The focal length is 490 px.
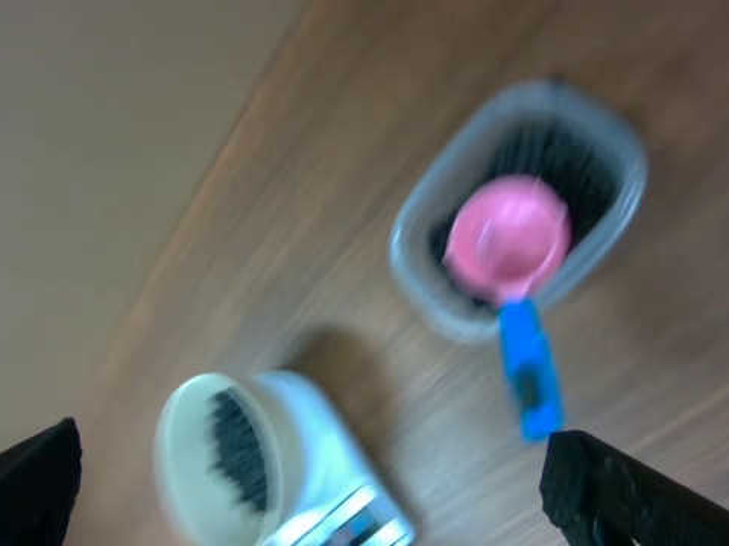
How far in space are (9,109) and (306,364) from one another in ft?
1.226

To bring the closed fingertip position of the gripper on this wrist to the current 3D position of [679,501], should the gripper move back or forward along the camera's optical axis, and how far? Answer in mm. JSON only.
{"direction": "back", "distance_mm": 25}

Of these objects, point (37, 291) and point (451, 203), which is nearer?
point (451, 203)

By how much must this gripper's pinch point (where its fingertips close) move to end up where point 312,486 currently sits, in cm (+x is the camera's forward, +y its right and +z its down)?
(36.2, -4.1, 16.5)

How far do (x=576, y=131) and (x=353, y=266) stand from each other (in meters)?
0.231

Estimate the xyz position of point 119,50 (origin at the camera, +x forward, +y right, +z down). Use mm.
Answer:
(444, -232, -211)

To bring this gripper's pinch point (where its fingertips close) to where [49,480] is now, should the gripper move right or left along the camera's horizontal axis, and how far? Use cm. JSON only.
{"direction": "left", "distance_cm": 4.6}

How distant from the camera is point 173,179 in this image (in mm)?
595

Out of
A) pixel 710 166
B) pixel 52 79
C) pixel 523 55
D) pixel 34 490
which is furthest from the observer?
pixel 52 79

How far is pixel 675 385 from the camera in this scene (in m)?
0.340

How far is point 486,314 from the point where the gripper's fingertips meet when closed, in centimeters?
28.6

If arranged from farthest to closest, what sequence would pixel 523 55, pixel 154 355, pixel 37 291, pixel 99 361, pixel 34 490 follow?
pixel 99 361 → pixel 154 355 → pixel 37 291 → pixel 523 55 → pixel 34 490

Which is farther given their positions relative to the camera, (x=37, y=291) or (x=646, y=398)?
(x=37, y=291)

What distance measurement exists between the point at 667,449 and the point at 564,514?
0.985ft

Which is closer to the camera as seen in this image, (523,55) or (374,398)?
(523,55)

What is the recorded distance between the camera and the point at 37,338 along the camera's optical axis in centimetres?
64.9

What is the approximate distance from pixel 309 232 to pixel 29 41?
0.993 feet

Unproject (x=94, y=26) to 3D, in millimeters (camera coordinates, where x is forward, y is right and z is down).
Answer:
(416, -241, -221)

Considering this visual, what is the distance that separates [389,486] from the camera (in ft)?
1.503

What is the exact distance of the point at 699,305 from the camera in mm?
333

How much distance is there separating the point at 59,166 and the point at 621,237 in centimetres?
52.3

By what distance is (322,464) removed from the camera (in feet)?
1.518

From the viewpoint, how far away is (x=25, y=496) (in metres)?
0.073

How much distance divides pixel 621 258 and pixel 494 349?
0.375ft

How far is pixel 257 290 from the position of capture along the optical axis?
0.564m

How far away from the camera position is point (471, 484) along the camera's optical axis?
415mm

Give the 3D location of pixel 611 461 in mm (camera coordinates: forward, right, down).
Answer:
(83, 40, 30)
